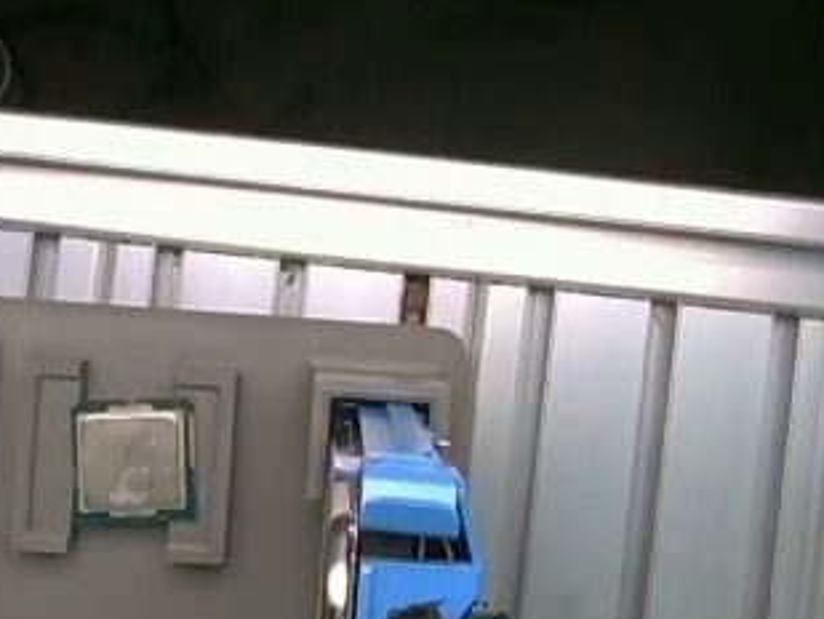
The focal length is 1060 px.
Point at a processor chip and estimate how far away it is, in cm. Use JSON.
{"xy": [134, 444], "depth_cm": 31.6}
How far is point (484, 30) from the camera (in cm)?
114.0
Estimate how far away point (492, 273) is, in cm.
33.7
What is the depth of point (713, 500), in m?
0.336
